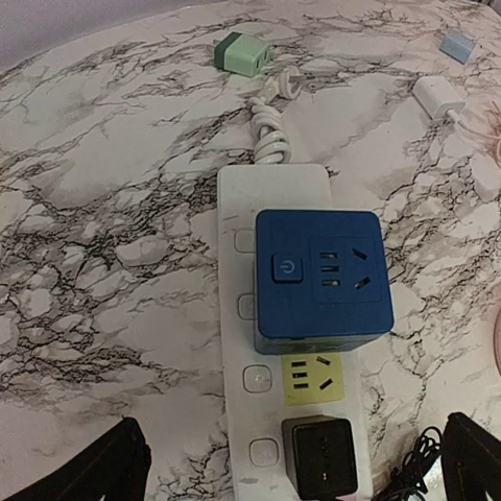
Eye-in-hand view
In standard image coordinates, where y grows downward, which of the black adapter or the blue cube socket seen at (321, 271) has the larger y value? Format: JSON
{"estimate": "the black adapter"}

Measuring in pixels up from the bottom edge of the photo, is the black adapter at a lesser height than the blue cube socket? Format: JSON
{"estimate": "yes"}

